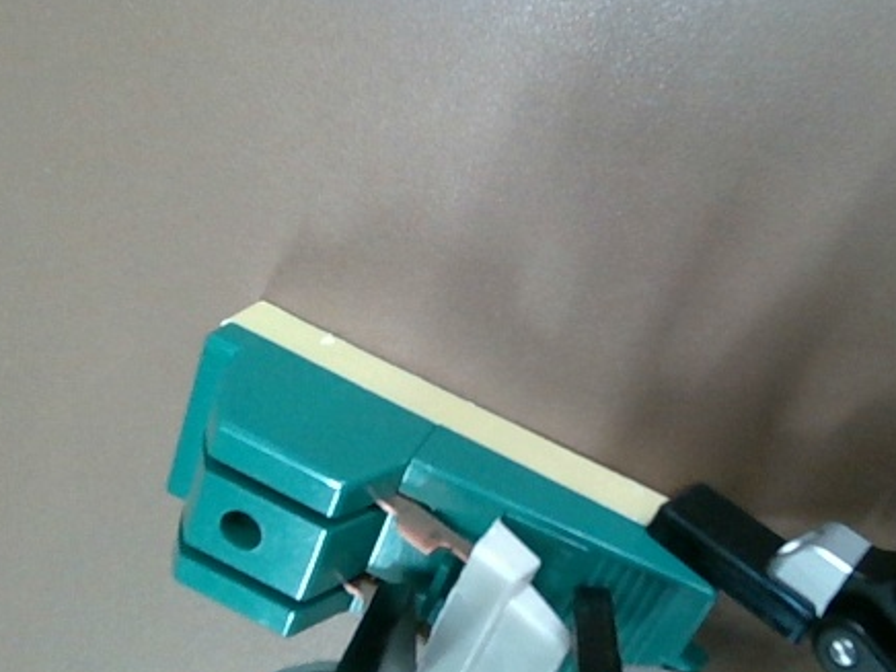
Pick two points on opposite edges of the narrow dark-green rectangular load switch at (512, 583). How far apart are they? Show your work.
Physical size ≈ 12.1 cm
Edge pixels: (183, 423), (691, 671)
Size in pixels = √((691 - 183)² + (671 - 423)²) = 565 px
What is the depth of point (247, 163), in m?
0.177
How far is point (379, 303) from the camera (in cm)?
18.2
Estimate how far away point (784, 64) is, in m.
0.150
